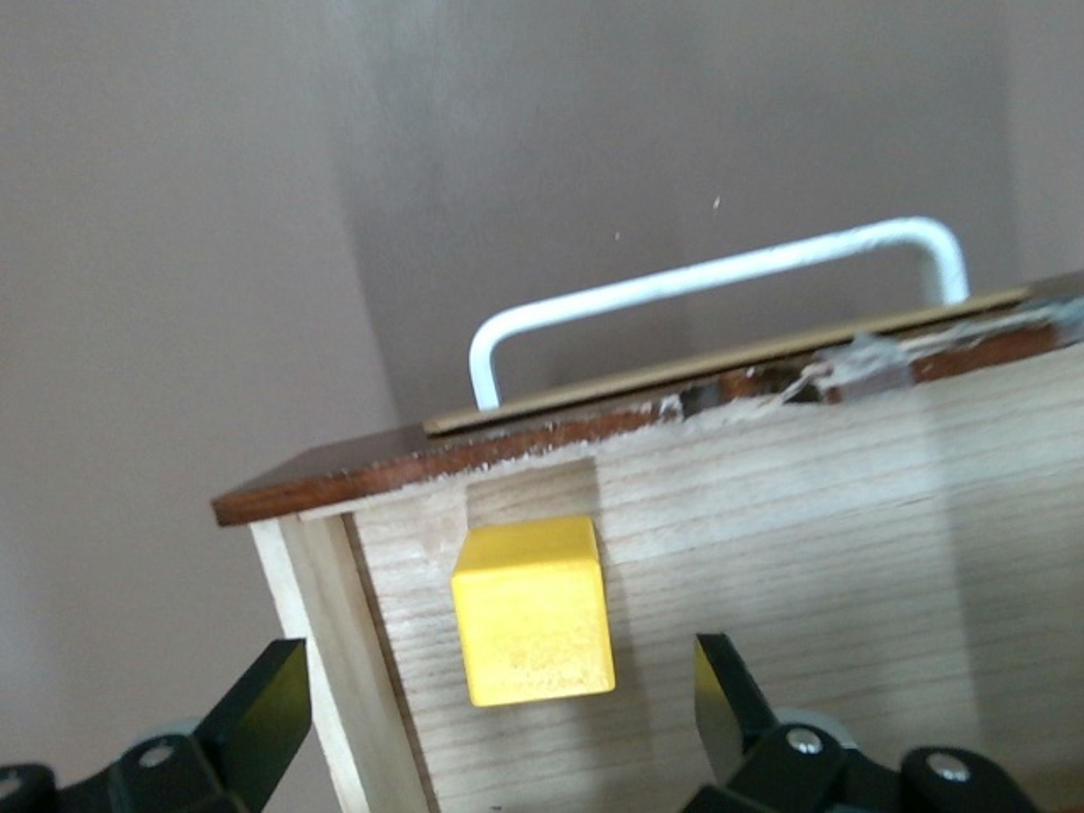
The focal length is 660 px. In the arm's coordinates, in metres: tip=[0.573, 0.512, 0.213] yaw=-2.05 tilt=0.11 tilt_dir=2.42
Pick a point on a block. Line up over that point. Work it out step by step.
Block: at (532, 612)
Going straight down, the gripper lands at: (516, 550)
Error right in the picture ≈ 0.005 m
Error up in the picture ≈ -0.018 m
Picture right, in the arm's axes = (cos(yaw), sin(yaw)) = (cos(-2.05), sin(-2.05)) = (-0.461, -0.887)
Picture up, in the arm's axes = (-sin(yaw), cos(yaw)) = (0.887, -0.461)
Move = error right * picture right + error up * picture up = 0.005 * (-0.461, -0.887) + (-0.018) * (0.887, -0.461) = (-0.018, 0.004) m
Goal = tip + move = (0.573, 0.512) + (-0.018, 0.004) = (0.555, 0.516) m
Length of the move = sqrt((-0.018)^2 + 0.004^2) = 0.018 m
Already lined up (within 0.02 m)? 0.018 < 0.02, so yes
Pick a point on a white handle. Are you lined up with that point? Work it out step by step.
White handle: at (708, 273)
Going straight down, the gripper lands at: (516, 550)
Error right in the picture ≈ 0.063 m
Error up in the picture ≈ 0.089 m
Picture right, in the arm's axes = (cos(yaw), sin(yaw)) = (cos(-2.05), sin(-2.05)) = (-0.461, -0.887)
Picture up, in the arm's axes = (-sin(yaw), cos(yaw)) = (0.887, -0.461)
Move = error right * picture right + error up * picture up = 0.063 * (-0.461, -0.887) + 0.089 * (0.887, -0.461) = (0.050, -0.097) m
Goal = tip + move = (0.573, 0.512) + (0.050, -0.097) = (0.623, 0.415) m
Length of the move = sqrt(0.050^2 + (-0.097)^2) = 0.109 m
Lined up (within 0.02 m)? 0.109 >= 0.02, so no
